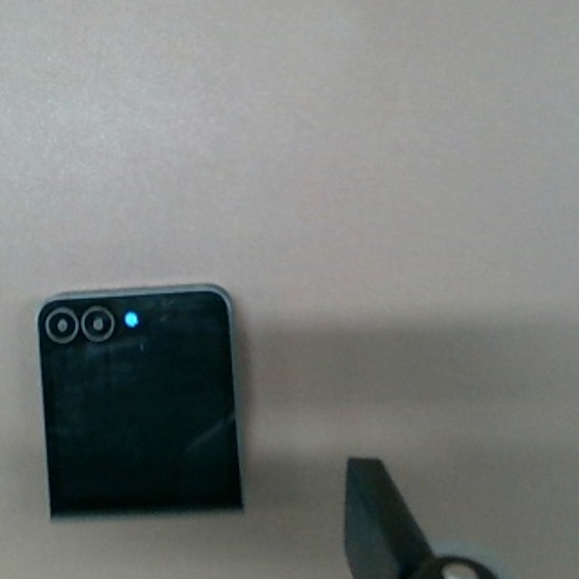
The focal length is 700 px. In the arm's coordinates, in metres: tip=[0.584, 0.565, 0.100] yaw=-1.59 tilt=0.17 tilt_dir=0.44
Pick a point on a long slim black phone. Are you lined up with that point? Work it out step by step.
Long slim black phone: pixel (139, 380)
Going straight down, the gripper lands at: (181, 392)
Offset right in the image ≈ -0.015 m
Offset up in the image ≈ 0.005 m
Image right, in the arm's axes = (cos(yaw), sin(yaw)) = (cos(-1.59), sin(-1.59)) = (-0.019, -1.000)
Image up, in the arm's axes = (-sin(yaw), cos(yaw)) = (1.000, -0.019)
Move = offset right × image right + offset up × image up = -0.015 × (-0.019, -1.000) + 0.005 × (1.000, -0.019) = (0.005, 0.015) m
Target = tip + move = (0.584, 0.565) + (0.005, 0.015) = (0.589, 0.580) m
Distance to move = √(0.005² + 0.015²) = 0.016 m
Lined up (within 0.02 m)? 0.016 < 0.02, so yes
